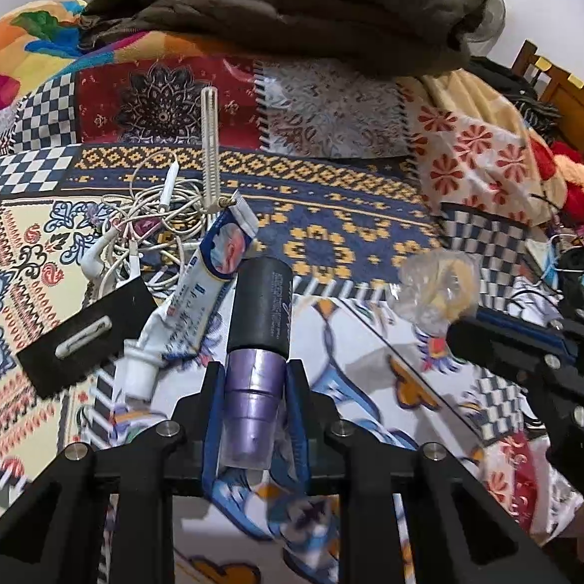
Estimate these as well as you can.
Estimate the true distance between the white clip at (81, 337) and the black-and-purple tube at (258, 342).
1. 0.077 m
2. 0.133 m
1. 0.077 m
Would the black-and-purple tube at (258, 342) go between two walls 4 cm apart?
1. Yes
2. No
1. Yes
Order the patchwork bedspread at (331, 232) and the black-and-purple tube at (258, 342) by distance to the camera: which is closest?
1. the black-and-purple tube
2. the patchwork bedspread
1. the black-and-purple tube
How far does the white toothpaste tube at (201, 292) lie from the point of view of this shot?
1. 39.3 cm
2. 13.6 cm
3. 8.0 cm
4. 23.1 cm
2. 13.6 cm
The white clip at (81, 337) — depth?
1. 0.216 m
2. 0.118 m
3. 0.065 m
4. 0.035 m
2. 0.118 m
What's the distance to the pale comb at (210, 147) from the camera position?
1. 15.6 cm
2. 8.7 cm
1. 15.6 cm
